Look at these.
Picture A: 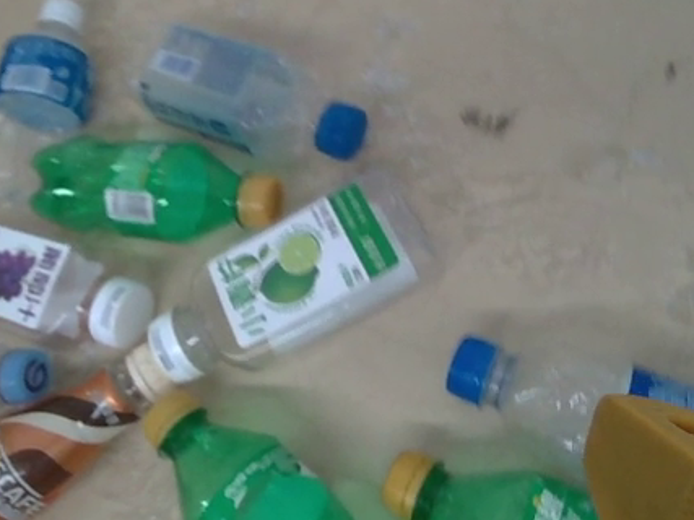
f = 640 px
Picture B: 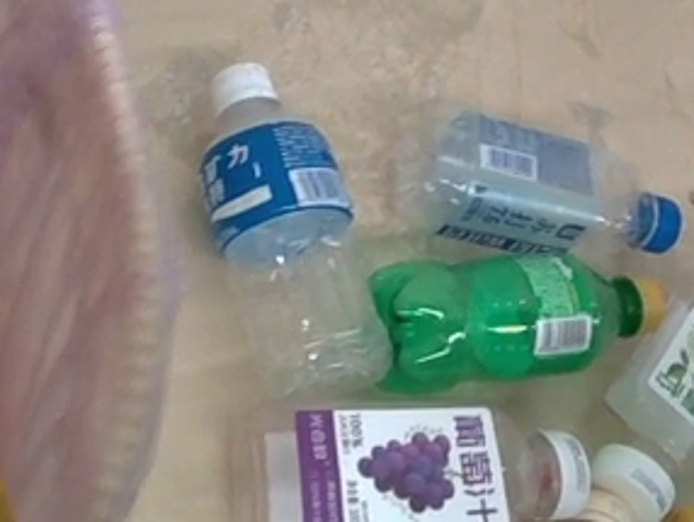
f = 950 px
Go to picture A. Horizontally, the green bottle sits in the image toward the left.
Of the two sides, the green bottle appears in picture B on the right.
